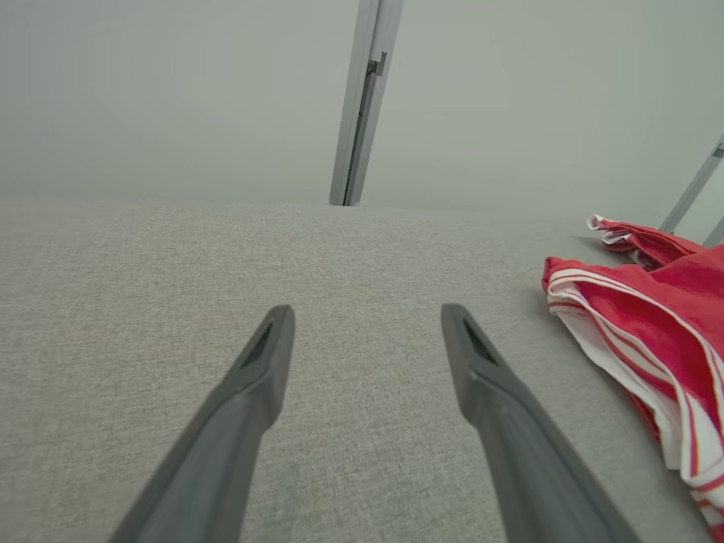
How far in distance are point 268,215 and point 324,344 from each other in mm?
174

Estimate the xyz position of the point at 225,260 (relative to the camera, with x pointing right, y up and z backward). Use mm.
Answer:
(-94, 7, -261)

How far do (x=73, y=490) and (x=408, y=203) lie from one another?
2.223 ft

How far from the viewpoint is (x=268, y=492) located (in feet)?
0.468

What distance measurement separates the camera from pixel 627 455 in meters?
0.187

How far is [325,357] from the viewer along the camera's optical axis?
0.200 metres

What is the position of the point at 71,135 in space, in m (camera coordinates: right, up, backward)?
(-0.387, 0.181, -0.491)

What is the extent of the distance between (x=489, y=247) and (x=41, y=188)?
603 mm

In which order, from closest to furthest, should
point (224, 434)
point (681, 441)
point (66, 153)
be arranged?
point (224, 434) → point (681, 441) → point (66, 153)

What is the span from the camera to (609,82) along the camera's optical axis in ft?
2.274

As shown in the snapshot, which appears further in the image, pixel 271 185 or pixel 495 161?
pixel 495 161

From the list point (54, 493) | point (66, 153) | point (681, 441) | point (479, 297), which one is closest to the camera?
point (54, 493)

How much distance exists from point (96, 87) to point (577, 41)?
2.499ft

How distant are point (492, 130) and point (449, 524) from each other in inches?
27.42

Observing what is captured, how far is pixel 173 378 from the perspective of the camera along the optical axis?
175 mm

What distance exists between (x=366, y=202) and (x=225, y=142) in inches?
10.73

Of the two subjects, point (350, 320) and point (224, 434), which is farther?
point (350, 320)

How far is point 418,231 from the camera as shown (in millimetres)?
360

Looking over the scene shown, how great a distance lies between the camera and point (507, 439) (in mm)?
65

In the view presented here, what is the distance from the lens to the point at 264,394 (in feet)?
0.262

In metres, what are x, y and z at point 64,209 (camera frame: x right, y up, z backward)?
(-0.235, 0.049, -0.295)

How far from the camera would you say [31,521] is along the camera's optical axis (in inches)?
4.77

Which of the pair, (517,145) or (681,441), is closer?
(681,441)
